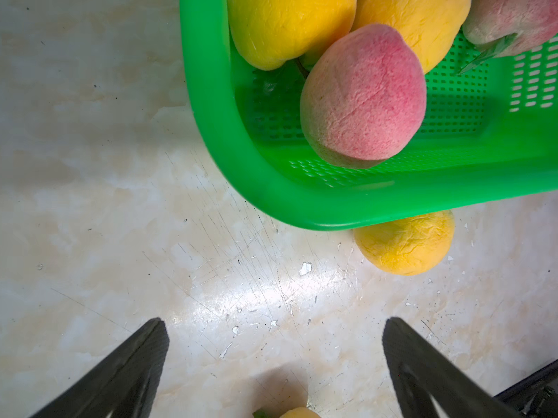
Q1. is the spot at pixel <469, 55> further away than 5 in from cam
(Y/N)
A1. Y.

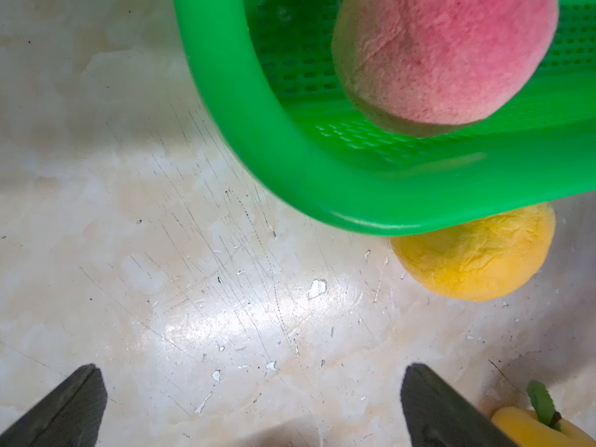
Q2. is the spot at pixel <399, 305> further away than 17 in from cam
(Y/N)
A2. N.

